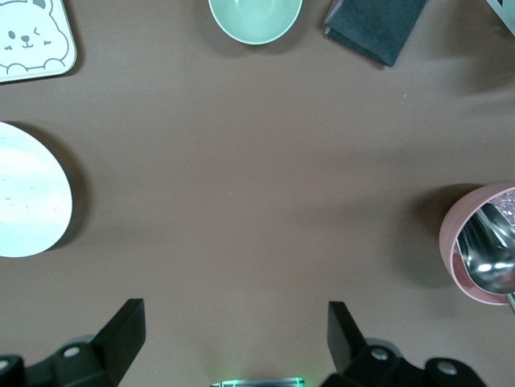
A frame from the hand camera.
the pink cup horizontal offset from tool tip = 324 mm to the right.
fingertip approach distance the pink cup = 301 mm.
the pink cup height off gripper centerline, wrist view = 5 mm up.
